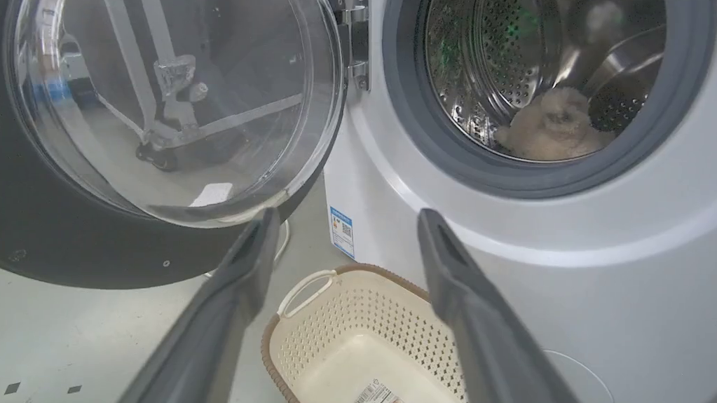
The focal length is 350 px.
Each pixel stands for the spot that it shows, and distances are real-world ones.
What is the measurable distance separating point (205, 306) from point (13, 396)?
0.801m

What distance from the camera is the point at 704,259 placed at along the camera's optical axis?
300mm

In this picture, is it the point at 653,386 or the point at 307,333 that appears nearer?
the point at 653,386

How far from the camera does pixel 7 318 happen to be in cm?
67.6

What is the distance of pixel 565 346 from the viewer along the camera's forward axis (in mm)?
444

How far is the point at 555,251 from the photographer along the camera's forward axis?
41.7 centimetres

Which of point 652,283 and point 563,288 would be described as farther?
point 563,288

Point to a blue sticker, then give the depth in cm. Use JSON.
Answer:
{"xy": [341, 229], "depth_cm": 73.9}

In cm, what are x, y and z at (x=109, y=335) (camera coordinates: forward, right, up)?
(64.5, -49.5, -26.7)

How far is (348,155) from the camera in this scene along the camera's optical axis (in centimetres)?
61.1

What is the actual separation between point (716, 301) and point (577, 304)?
126 millimetres

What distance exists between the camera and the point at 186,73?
0.343m

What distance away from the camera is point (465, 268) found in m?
0.086

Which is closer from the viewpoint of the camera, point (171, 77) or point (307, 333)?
point (171, 77)

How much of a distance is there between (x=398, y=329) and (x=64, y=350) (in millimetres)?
640

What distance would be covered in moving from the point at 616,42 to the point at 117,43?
2.417ft

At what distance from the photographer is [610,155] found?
0.337 m

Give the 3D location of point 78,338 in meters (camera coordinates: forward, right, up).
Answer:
(0.641, -0.561, -0.274)
